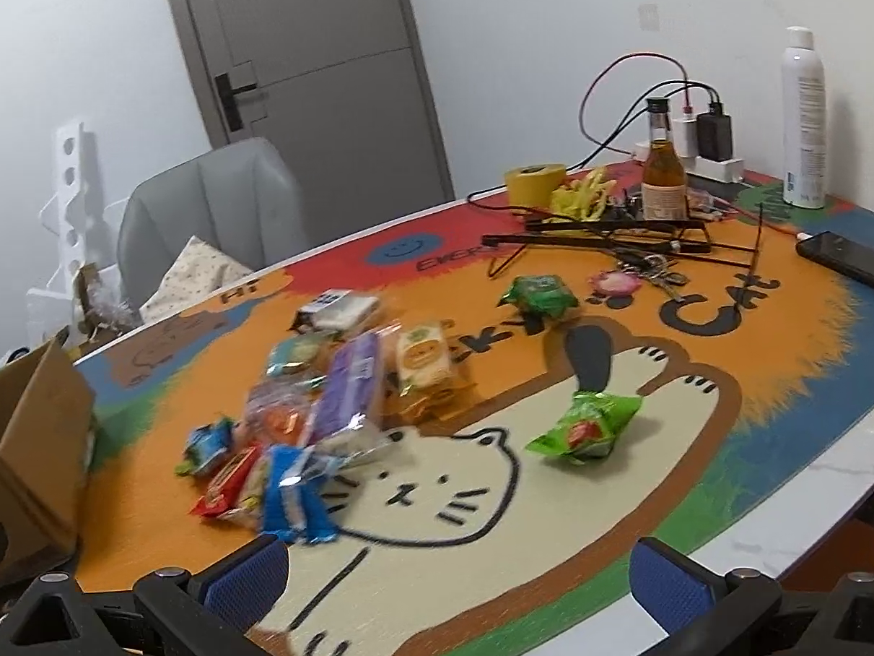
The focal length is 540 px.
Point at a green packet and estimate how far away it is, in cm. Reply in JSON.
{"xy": [597, 420], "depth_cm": 28.3}
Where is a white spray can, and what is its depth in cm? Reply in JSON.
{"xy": [805, 107], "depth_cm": 46.5}
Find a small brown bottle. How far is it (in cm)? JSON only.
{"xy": [665, 178], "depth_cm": 50.1}
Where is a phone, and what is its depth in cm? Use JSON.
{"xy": [821, 251], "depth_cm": 42.1}
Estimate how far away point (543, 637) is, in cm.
21.9
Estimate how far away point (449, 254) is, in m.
0.585
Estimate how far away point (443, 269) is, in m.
0.549
